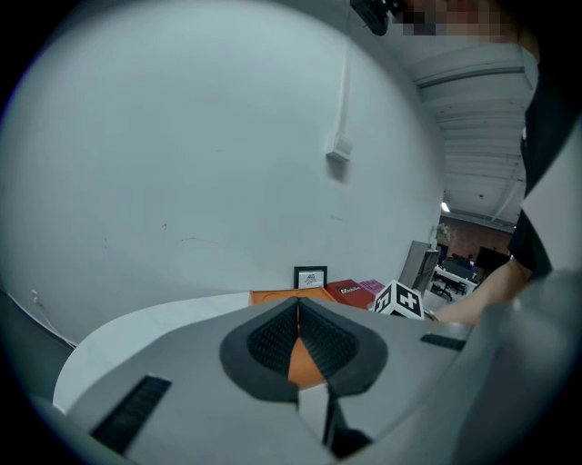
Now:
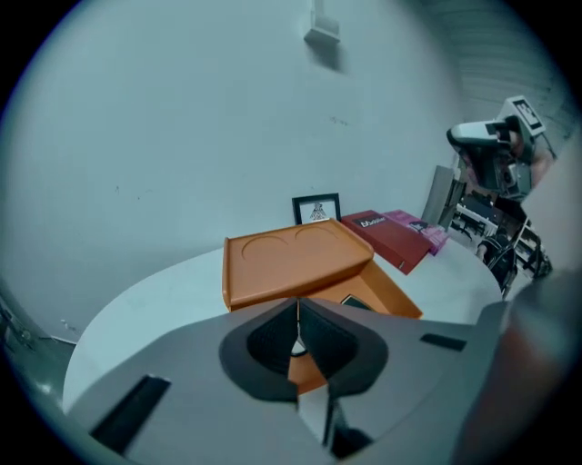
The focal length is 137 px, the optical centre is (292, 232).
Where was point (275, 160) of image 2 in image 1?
[289, 240]
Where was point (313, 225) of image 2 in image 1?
[307, 290]
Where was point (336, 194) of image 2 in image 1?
[326, 267]
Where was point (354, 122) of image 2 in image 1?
[346, 217]
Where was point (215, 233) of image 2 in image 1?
[234, 281]
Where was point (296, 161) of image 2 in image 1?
[303, 242]
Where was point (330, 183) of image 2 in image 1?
[322, 259]
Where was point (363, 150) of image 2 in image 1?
[349, 236]
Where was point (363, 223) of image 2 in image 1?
[342, 291]
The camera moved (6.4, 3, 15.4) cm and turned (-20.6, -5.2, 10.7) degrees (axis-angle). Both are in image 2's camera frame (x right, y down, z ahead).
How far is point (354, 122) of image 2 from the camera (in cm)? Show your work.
In image 1: (346, 217)
Lens distortion: too large to triangulate
Depth by eye: about 32.1 cm
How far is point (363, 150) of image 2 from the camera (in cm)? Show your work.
In image 1: (349, 236)
Lens distortion: too large to triangulate
Depth by eye: about 37.8 cm
